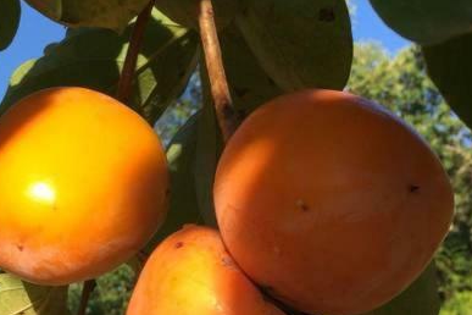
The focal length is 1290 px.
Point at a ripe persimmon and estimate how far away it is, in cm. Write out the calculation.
Position in the image: (331, 200)
Edge pixels: (223, 152), (436, 249)
Apparent size = √((436 - 223)² + (249 - 152)²) = 234 px
Physical size ≈ 6.9 cm
Distance from the camera = focal length · physical size / apparent size = 1290 · 6.9 / 234 = 38.0 cm
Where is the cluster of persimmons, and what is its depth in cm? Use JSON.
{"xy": [206, 282], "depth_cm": 39.2}
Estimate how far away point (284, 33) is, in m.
0.514
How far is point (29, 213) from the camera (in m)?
0.408
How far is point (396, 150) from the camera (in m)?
0.383
